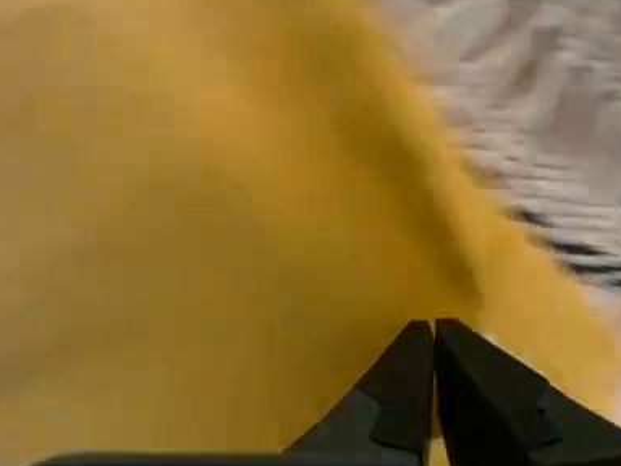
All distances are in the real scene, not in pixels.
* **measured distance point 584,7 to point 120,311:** 15.5 centimeters
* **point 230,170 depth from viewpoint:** 11.4 centimeters
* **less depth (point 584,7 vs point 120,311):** point 120,311
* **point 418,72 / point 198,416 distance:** 9.9 centimeters
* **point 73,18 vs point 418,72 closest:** point 73,18
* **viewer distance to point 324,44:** 12.0 centimeters
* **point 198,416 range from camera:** 11.9 centimeters
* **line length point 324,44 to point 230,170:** 3.6 centimeters
